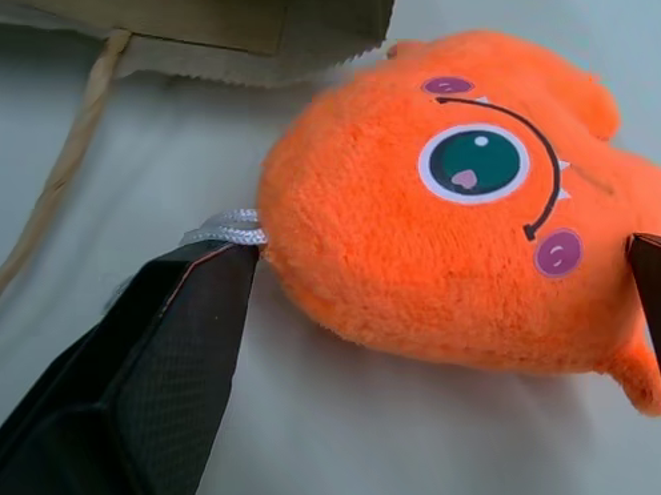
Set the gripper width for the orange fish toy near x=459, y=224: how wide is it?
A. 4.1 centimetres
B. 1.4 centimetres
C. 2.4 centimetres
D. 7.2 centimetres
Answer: D
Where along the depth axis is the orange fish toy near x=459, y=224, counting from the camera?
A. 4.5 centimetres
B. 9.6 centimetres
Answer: B
